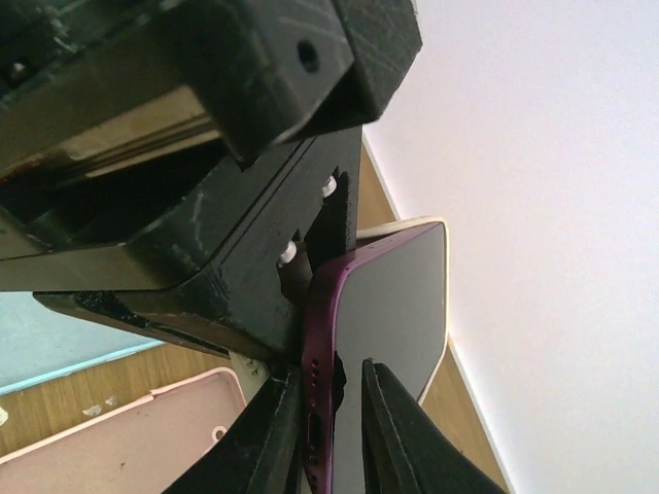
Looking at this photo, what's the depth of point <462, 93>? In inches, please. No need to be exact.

Its depth is about 19in.

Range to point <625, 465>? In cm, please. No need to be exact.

Somewhere near 40cm.

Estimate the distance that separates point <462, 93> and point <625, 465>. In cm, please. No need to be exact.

Somewhere around 44cm.

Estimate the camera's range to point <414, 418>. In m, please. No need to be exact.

Roughly 0.07m from the viewpoint.

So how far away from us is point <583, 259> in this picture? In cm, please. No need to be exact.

41cm.

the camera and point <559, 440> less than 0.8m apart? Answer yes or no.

Yes.

